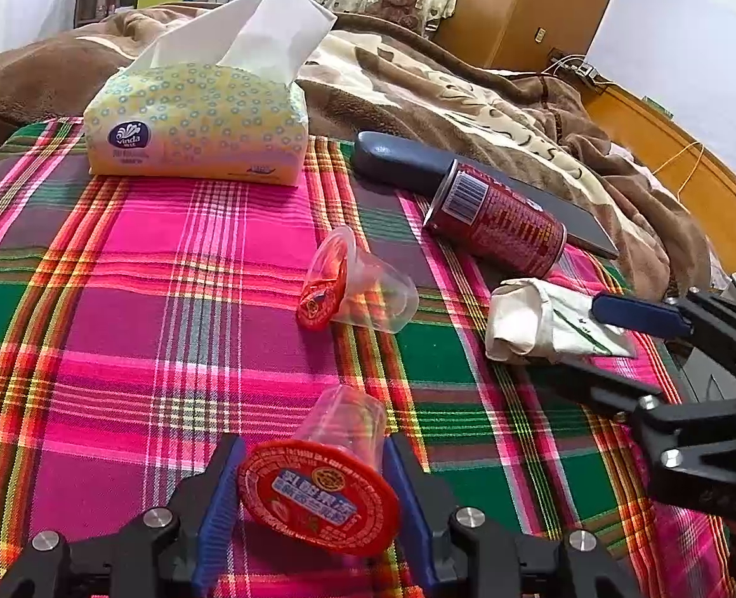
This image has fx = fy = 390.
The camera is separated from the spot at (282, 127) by 0.204 meters.
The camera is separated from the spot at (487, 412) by 0.163 meters.
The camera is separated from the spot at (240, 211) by 0.202 meters.
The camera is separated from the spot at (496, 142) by 0.607 meters.
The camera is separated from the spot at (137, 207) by 0.179 meters.
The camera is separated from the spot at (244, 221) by 0.197 meters.
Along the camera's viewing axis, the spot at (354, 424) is 0.107 meters out.
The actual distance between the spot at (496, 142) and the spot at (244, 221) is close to 0.549 meters.
